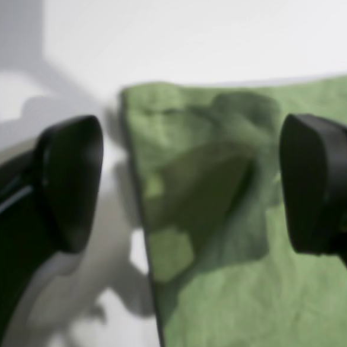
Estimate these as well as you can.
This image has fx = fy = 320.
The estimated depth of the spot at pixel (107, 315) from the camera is 0.138 metres.
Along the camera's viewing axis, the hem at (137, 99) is 0.124 metres out.
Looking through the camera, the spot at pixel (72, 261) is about 0.133 metres away.
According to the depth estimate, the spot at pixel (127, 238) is 0.133 metres from the camera.
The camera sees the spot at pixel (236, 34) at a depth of 0.130 metres.
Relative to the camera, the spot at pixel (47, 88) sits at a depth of 0.122 metres.
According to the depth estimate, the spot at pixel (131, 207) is 0.132 metres from the camera.
